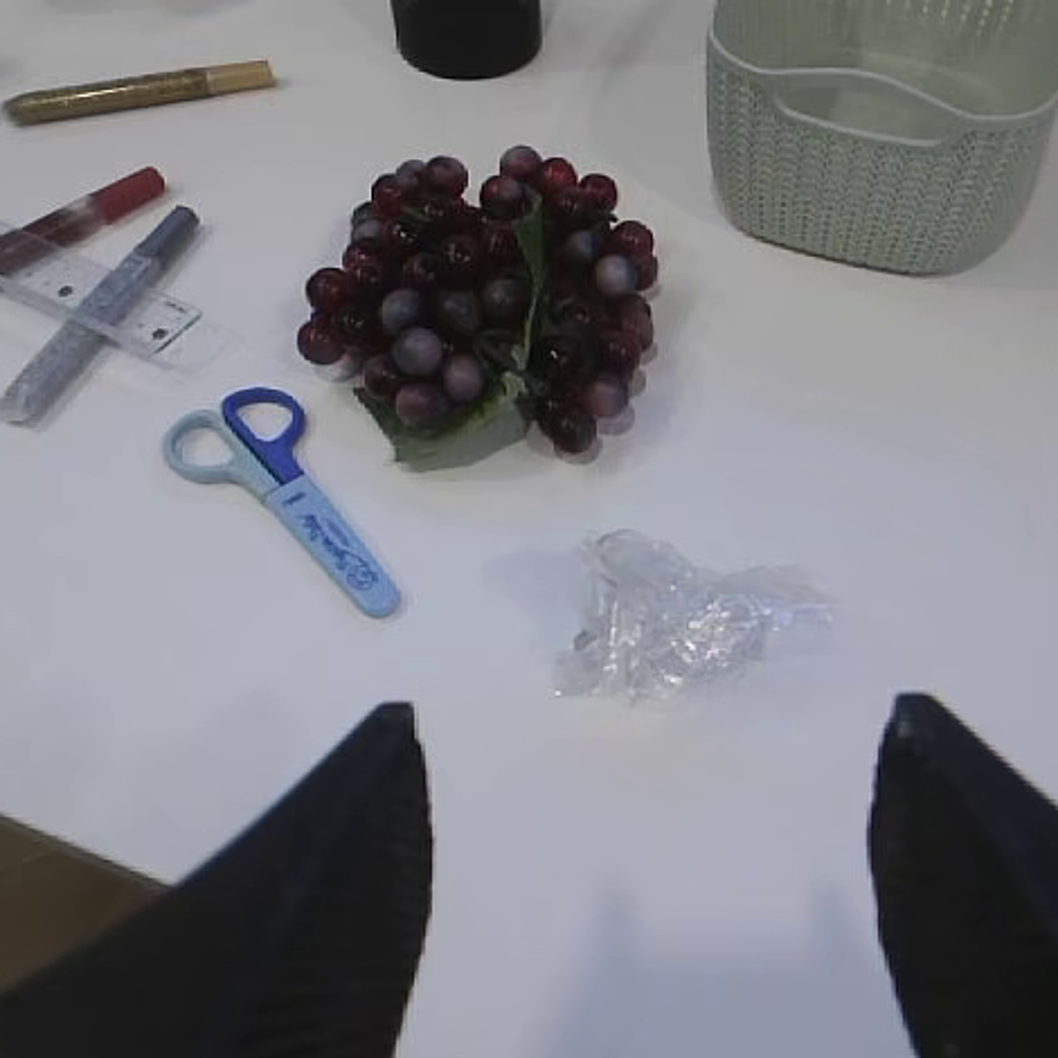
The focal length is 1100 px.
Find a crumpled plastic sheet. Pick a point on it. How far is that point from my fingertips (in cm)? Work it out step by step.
Where the fingertips would meet: pixel (646, 729), depth ~ 12.1 cm
Crumpled plastic sheet: pixel (676, 613), depth ~ 38.7 cm
Forward = object depth - fingertip depth = 38.7 - 12.1 = 26.6 cm
Right of the fingertips ~ 0.8 cm
Down from the fingertips ~ 1.5 cm
Distance = sqrt(forward**2 + right**2 + down**2) = sqrt(26.6**2 + 0.8**2 + 1.5**2) = 26.7 cm
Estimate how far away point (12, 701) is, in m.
0.363
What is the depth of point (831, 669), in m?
0.381
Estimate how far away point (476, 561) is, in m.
0.403
